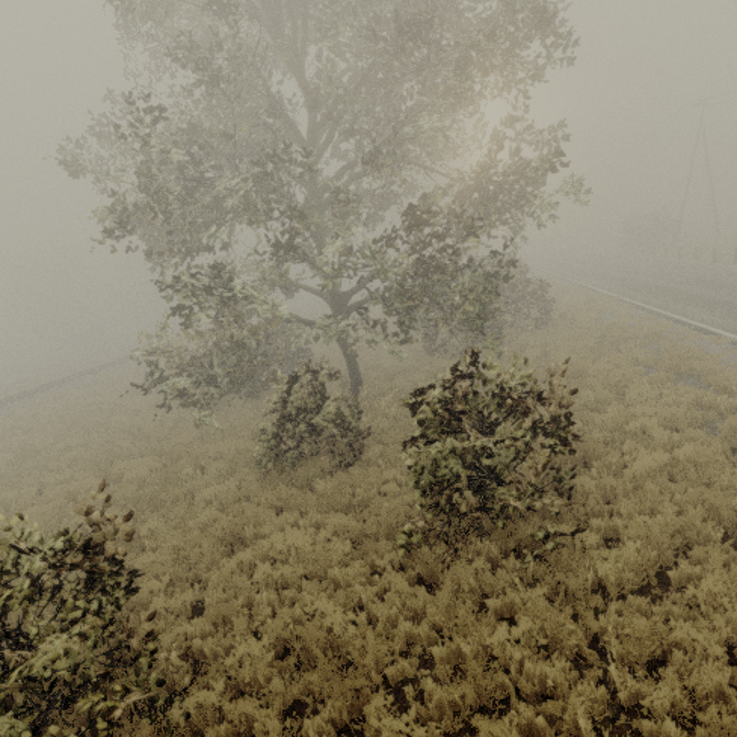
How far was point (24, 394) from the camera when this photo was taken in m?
31.1

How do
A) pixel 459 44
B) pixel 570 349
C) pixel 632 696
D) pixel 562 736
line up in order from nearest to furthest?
pixel 562 736 < pixel 632 696 < pixel 459 44 < pixel 570 349

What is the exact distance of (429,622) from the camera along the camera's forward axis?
20.6 ft

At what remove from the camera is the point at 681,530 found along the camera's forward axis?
730 cm

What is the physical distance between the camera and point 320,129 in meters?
16.3

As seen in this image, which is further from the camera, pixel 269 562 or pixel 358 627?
pixel 269 562

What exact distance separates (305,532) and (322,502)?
1.02 metres

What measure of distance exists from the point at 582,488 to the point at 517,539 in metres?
1.79

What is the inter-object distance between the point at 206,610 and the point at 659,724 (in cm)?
620

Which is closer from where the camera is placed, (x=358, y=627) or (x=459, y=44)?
(x=358, y=627)

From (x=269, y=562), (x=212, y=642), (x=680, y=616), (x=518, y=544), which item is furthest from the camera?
(x=269, y=562)

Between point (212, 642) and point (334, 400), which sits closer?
point (212, 642)

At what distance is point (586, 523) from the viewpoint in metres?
8.23

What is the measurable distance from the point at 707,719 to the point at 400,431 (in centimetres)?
923

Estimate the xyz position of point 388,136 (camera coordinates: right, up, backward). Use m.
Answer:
(0.63, 7.25, -15.63)

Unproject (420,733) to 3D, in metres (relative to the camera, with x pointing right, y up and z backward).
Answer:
(0.52, -3.64, -4.63)

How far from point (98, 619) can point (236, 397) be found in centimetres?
1509

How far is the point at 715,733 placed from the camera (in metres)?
4.41
